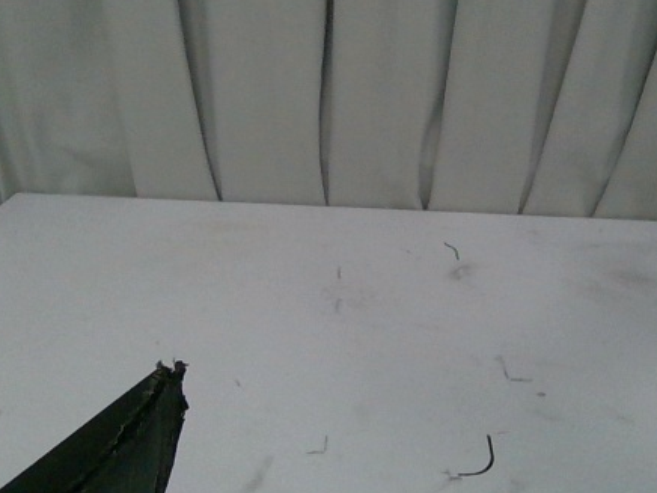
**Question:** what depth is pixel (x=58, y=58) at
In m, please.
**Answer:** It's roughly 0.624 m from the lens.

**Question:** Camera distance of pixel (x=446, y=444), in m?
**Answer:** About 0.409 m.

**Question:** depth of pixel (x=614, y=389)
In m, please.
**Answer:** Somewhere near 0.451 m.

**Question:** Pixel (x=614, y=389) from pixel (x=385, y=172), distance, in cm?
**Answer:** Close to 33.3 cm.

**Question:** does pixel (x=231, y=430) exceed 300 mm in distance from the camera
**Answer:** Yes

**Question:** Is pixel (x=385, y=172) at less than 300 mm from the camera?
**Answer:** No

